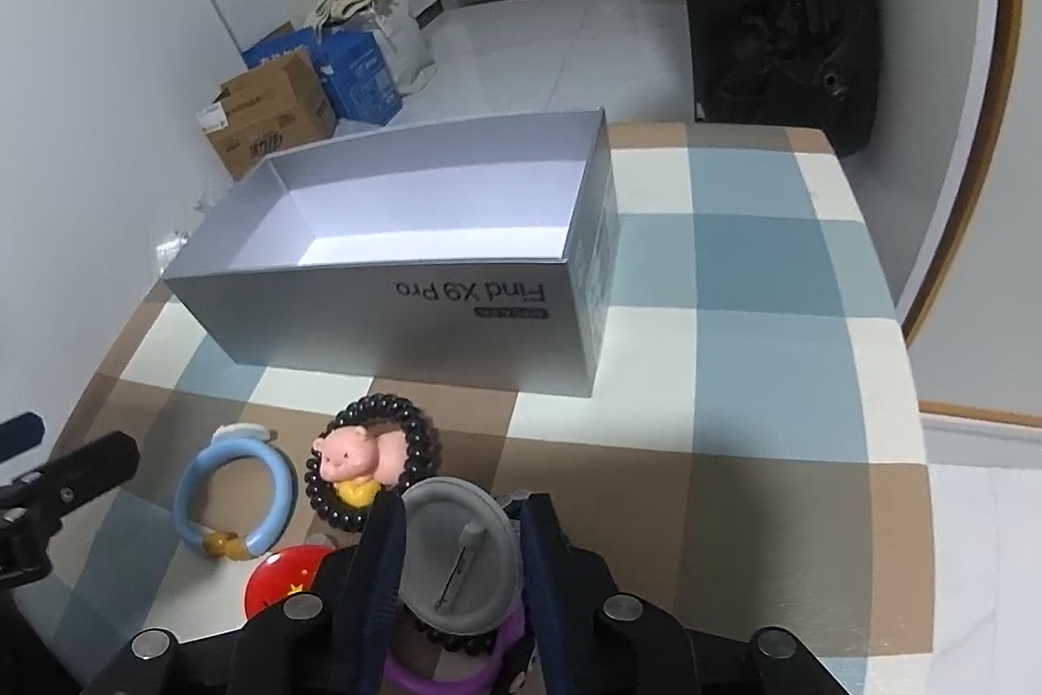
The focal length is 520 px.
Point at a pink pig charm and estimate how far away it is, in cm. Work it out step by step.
Pixel: (351, 453)
Endpoints: (318, 453), (406, 457)
Size in pixels = √((406 - 318)² + (457 - 453)²) = 88 px
Real size ≈ 3.0 cm
Depth = focal length · real size / size in pixels = 520 · 3.0 / 88 = 17.7 cm
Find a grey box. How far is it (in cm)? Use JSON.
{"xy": [383, 268], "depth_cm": 15.2}
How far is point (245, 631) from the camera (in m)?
0.065
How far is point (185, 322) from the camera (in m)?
0.283
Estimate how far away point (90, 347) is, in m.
0.881
